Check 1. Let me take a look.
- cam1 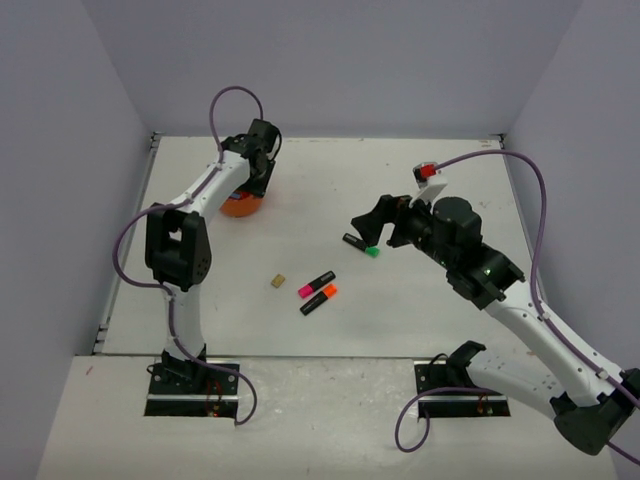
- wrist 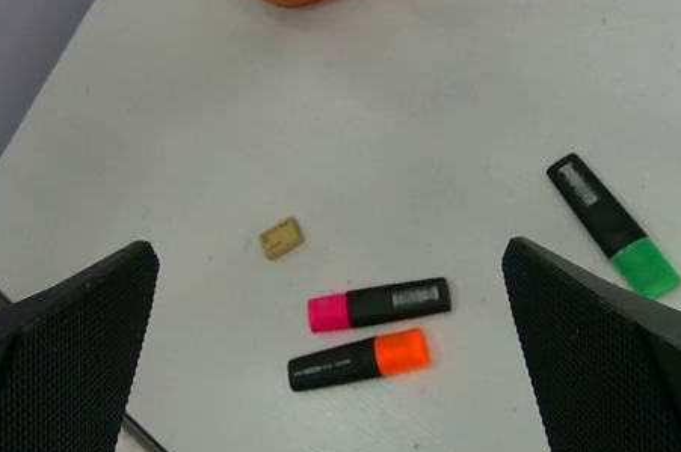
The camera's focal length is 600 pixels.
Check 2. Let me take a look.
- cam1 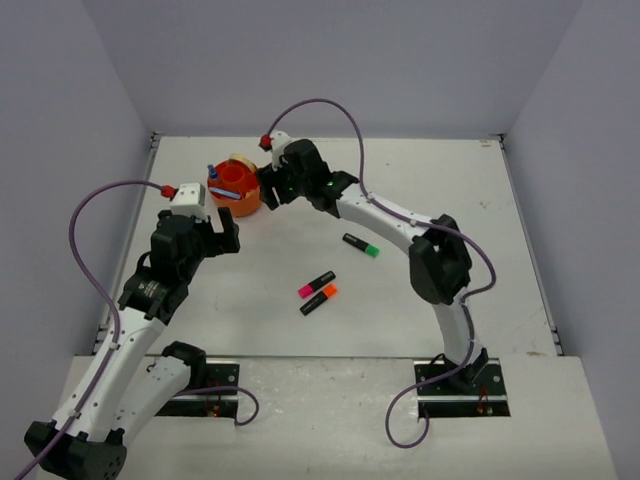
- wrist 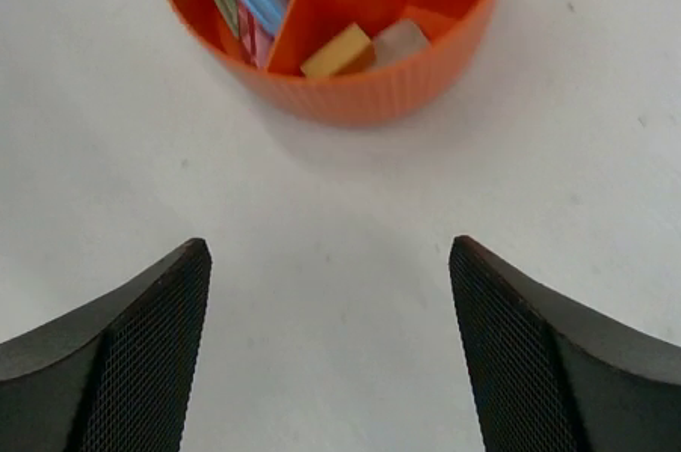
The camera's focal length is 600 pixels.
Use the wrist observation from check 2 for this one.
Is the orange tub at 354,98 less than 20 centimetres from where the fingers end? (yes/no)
Yes
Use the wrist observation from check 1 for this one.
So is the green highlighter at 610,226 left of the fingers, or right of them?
Right
